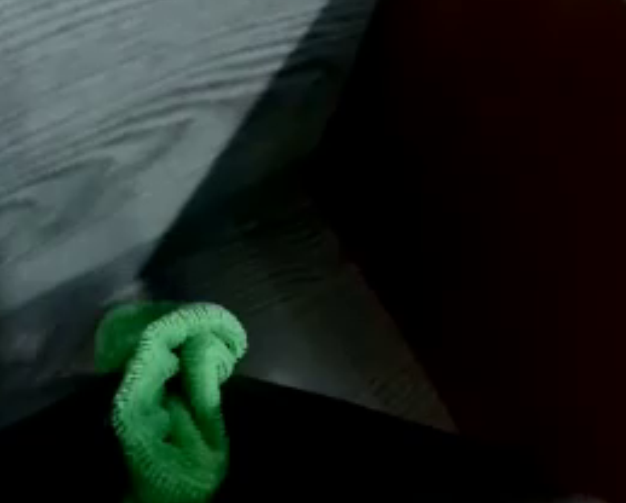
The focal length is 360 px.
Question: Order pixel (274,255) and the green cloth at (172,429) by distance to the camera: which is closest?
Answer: the green cloth at (172,429)

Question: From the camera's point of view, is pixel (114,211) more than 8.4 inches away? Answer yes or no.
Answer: no

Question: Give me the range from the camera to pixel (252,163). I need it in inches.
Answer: around 4.5 inches

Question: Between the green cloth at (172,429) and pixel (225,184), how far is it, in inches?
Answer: around 2.9 inches

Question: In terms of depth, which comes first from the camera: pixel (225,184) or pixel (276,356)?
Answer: pixel (225,184)

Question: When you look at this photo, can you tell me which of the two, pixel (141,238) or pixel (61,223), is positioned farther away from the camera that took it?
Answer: pixel (141,238)

